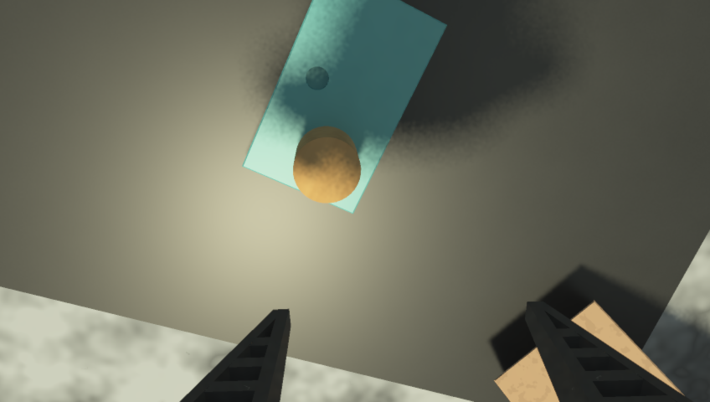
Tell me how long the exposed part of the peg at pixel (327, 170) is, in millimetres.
20
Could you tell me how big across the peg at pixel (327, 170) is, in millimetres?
23
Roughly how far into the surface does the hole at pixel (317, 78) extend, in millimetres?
4
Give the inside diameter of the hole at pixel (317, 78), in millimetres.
8
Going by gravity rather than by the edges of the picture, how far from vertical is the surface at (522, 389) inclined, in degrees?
48
